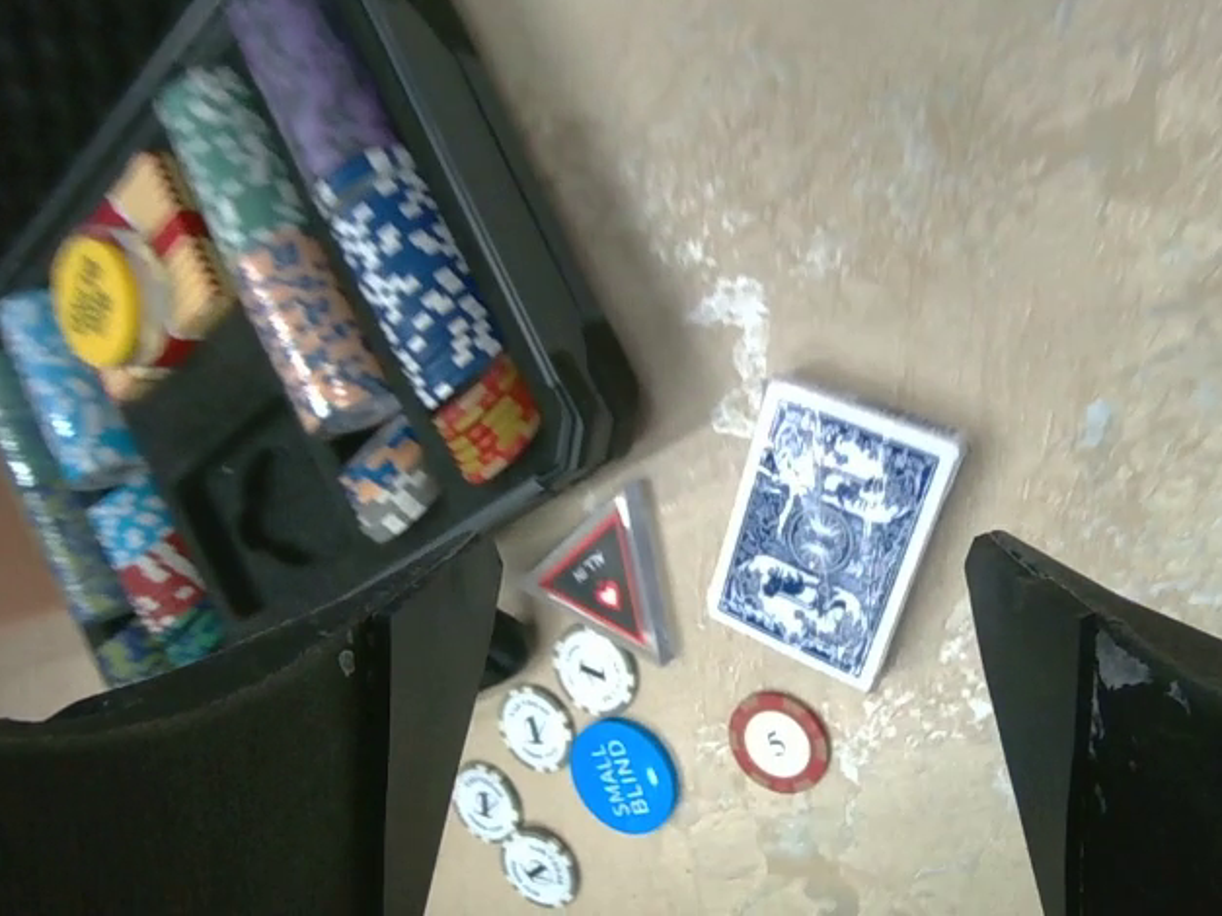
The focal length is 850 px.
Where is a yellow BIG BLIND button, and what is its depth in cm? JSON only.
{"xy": [96, 283], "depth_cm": 32.4}
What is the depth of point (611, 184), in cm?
30.8
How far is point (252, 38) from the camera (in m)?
0.281
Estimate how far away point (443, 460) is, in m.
0.295
